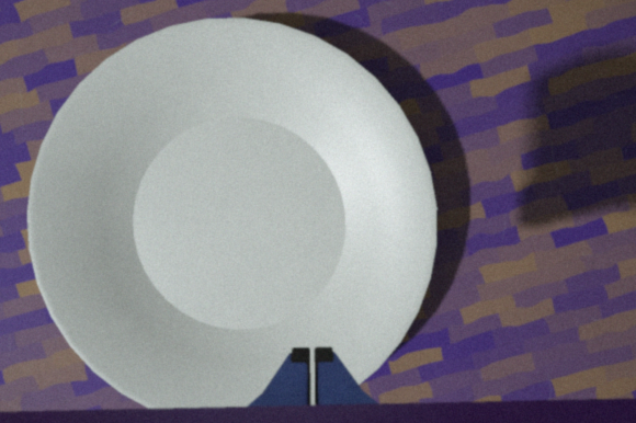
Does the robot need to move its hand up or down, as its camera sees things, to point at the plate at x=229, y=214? up
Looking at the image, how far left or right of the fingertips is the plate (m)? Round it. 0.04 metres left
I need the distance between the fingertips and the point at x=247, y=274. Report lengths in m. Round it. 0.11 metres
